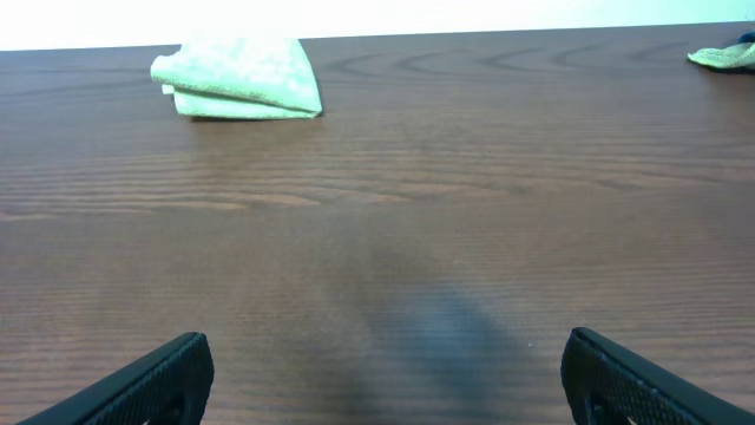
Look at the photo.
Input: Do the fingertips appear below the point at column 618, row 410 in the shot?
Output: No.
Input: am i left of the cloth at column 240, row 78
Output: No.
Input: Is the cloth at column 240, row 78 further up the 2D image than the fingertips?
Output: Yes.
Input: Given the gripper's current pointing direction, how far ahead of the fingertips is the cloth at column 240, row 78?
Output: 32.2 cm.
